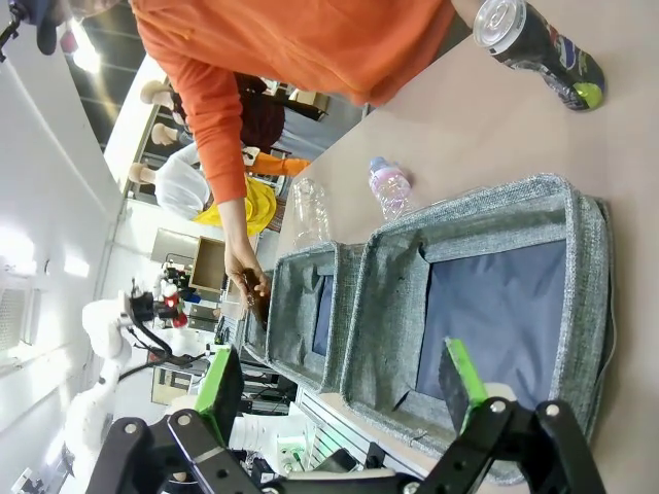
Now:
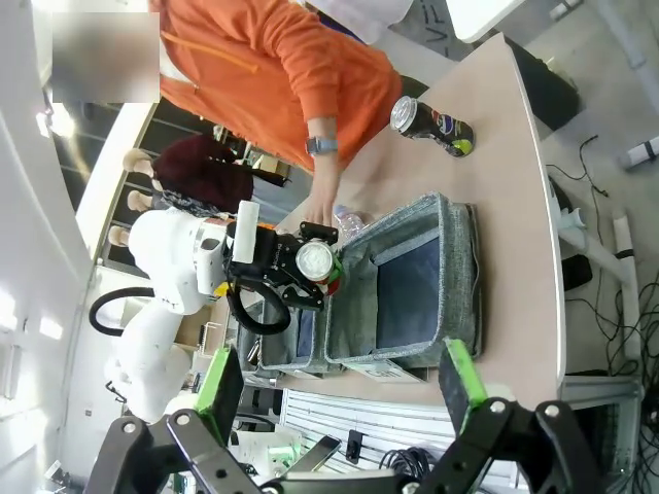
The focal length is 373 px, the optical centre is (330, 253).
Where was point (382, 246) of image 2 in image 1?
[439, 234]
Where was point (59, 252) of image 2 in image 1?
[84, 189]
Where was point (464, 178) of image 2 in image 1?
[588, 150]
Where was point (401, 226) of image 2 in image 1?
[479, 218]
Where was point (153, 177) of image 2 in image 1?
[174, 110]
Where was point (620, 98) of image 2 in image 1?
out of view
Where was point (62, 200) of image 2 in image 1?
[85, 135]
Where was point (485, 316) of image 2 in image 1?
[601, 409]
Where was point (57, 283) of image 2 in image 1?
[82, 220]
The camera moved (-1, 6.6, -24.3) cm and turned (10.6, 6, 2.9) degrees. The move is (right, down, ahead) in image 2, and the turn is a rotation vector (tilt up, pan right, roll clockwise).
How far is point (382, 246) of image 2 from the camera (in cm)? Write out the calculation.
Same point in image 1: (439, 234)
Lens distortion: small
Corrected for the turn = (439, 234) rotated by (-10.6, -6, -2.9) degrees = (399, 299)
Parallax in y = 299 - 246 = 53 px
Pixels from centre = 299 - 253 = 46 px
Depth = (focal length * move down - pixels from centre * move ahead) / parallax = (373 * 6.6 - 46 * (-24.3)) / 53 = (2461.8 - (-1117.8)) / 53 = 3579.6 / 53 = 67.5 cm
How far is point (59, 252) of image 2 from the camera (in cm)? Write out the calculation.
Same point in image 1: (84, 189)
Lens distortion: too large to triangulate
Depth ~ 356.6 cm
